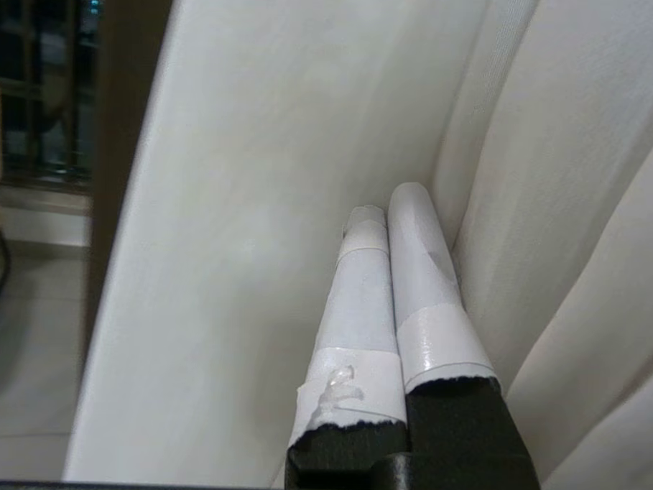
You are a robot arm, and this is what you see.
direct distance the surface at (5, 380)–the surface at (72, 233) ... 68cm
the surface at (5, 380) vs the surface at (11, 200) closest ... the surface at (5, 380)
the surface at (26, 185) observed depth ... 194cm
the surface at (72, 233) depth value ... 204cm
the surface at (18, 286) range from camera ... 191cm
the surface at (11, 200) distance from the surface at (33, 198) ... 8cm
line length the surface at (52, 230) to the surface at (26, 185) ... 20cm
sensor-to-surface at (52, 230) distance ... 201cm
